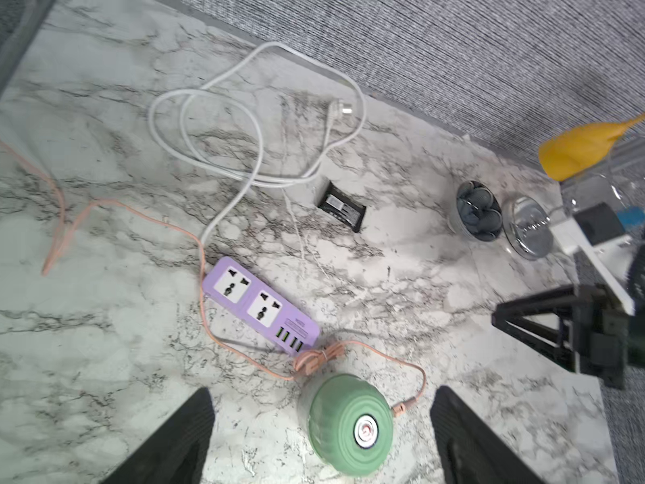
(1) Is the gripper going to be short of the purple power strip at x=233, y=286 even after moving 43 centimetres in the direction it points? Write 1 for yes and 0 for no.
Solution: 0
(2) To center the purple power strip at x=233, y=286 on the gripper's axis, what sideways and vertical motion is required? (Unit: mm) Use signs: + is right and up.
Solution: -104, -103
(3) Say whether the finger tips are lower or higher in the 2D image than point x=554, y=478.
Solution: higher
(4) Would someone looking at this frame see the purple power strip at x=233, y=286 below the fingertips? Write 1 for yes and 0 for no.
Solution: 0
